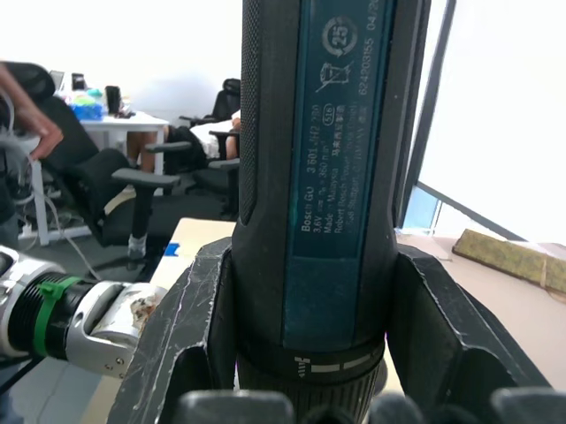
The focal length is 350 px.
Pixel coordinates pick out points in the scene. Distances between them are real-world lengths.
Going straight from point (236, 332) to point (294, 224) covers 34 millimetres.
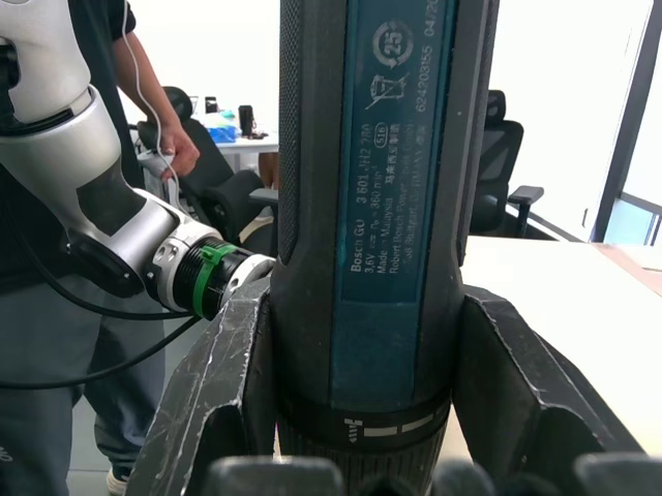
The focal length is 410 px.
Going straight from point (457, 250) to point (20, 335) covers 595 millimetres.
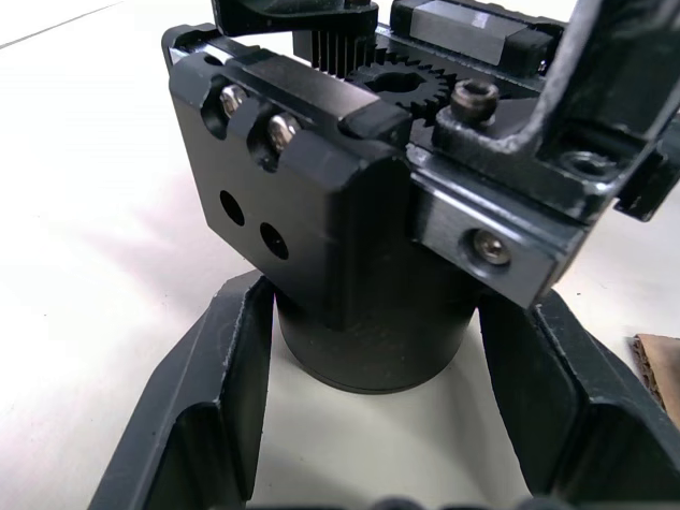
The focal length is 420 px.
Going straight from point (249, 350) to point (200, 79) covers 42 millimetres.
